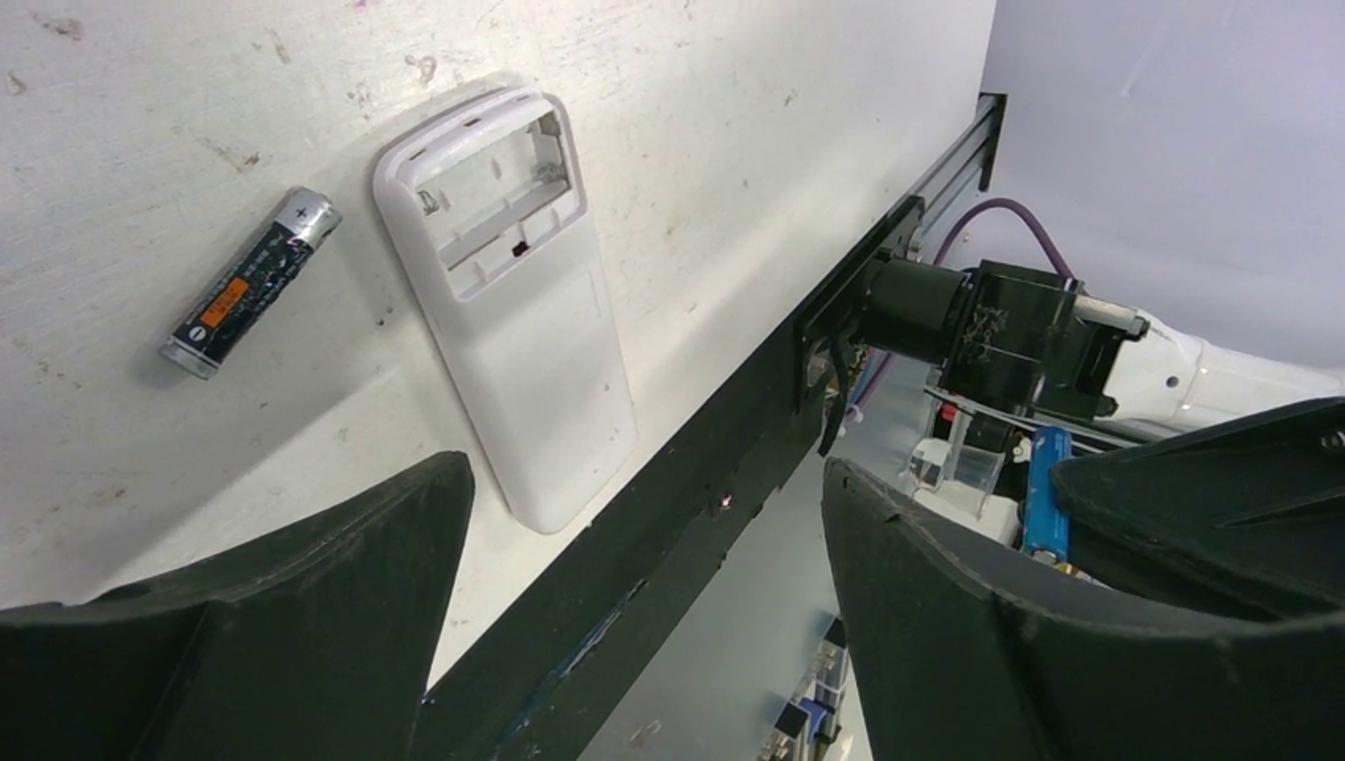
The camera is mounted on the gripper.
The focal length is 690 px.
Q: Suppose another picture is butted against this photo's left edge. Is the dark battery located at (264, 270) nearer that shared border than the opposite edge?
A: yes
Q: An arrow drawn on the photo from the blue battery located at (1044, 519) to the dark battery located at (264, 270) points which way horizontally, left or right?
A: left
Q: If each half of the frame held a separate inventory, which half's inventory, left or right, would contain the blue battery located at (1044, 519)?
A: right
